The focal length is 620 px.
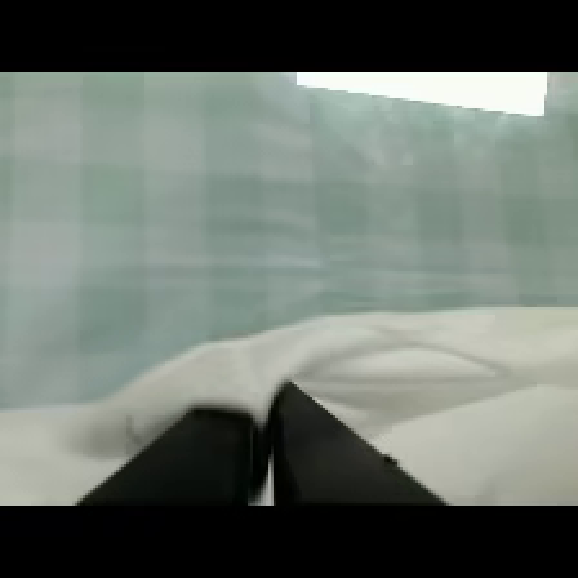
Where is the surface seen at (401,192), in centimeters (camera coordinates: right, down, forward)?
(9.4, -7.6, 44.3)

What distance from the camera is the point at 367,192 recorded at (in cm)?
43.3

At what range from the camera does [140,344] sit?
0.362 metres

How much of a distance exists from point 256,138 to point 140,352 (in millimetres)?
163

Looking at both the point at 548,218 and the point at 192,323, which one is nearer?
the point at 192,323

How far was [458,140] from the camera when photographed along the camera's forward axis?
0.466 meters

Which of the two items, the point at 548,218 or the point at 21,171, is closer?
the point at 21,171

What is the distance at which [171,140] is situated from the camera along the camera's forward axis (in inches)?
15.53

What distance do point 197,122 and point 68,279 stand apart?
5.22 inches

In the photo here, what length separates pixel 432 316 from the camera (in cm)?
42.6

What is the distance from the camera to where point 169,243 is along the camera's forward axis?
38.1 centimetres

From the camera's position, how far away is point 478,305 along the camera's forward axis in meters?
0.443

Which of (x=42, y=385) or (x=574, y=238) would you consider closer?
(x=42, y=385)

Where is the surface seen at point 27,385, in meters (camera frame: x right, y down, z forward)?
(-0.132, 0.047, 0.338)

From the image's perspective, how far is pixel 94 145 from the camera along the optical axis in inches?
14.89

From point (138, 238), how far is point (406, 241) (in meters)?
0.186

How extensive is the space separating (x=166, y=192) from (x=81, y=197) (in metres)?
0.051

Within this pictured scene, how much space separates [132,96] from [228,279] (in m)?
0.131

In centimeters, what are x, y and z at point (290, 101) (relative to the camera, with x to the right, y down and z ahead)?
(1.4, -13.6, 42.8)

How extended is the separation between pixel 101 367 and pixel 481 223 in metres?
0.290

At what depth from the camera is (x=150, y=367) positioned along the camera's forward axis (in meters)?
0.362
